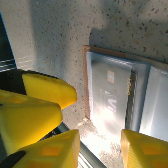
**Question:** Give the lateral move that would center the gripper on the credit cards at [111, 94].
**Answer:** Right by 1.2 cm.

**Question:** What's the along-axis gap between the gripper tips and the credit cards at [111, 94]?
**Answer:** Approx. 4.8 cm.

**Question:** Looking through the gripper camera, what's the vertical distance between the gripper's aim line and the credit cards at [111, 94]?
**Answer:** Up by 0.5 cm.

